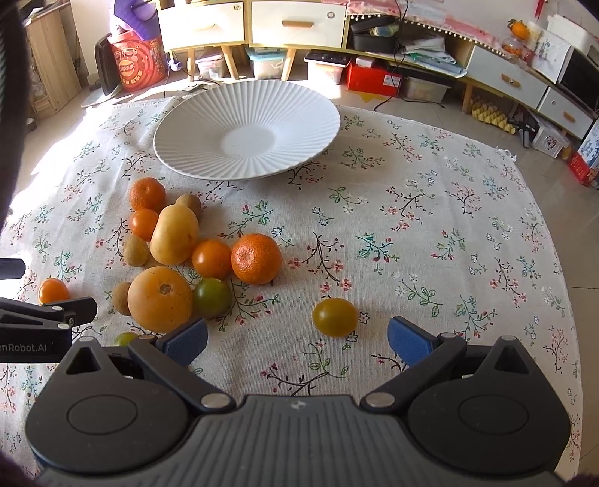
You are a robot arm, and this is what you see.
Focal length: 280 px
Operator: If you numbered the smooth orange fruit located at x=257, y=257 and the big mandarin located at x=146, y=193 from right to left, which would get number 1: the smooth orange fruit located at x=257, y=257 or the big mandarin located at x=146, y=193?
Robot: the smooth orange fruit
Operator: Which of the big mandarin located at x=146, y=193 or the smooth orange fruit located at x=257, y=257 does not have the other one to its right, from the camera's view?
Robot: the smooth orange fruit
